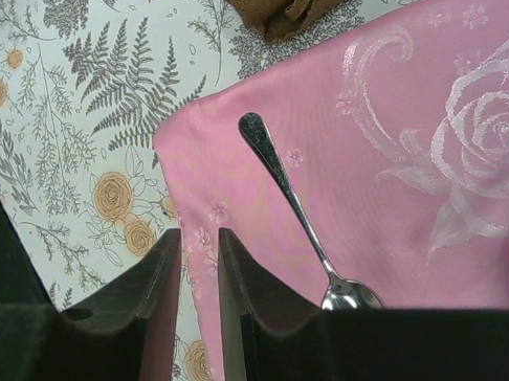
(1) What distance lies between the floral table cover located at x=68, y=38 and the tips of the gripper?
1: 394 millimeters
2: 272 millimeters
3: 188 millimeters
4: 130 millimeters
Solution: 2
